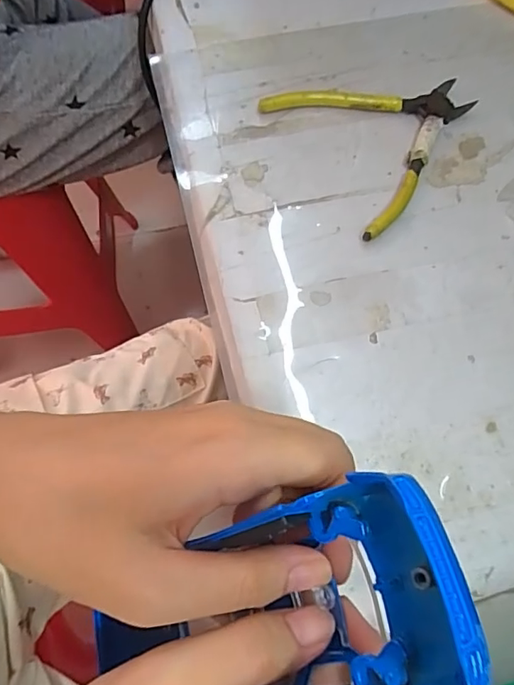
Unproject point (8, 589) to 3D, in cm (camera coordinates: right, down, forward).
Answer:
(-19.8, 19.7, 42.7)

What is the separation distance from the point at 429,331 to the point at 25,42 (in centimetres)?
52.3

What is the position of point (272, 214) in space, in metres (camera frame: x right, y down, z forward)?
(0.011, -0.086, 0.343)

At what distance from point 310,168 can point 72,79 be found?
13.35 inches

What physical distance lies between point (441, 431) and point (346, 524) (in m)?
0.167

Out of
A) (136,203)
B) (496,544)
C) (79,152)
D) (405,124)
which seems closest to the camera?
(496,544)

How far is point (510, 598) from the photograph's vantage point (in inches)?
10.23

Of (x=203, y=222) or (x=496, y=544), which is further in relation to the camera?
(x=203, y=222)

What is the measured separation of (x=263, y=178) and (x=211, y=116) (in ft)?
0.228

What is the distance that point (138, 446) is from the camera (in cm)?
15.3

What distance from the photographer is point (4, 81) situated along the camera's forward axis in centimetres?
53.6

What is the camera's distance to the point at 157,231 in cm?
122.3

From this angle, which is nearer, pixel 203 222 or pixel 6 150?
pixel 203 222

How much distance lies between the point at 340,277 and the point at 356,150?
103mm

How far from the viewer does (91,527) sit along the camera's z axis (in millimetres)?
144

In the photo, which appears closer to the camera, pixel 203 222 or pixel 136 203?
pixel 203 222

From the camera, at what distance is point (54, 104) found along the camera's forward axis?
0.549 meters

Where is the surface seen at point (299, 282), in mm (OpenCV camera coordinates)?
(27, -39, 326)

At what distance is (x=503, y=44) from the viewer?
409 millimetres

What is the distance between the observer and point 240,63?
1.307 ft

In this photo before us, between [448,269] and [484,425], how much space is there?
0.102 meters

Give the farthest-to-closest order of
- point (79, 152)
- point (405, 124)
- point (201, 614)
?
point (79, 152) > point (405, 124) > point (201, 614)

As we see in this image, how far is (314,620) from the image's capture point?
15.9 cm
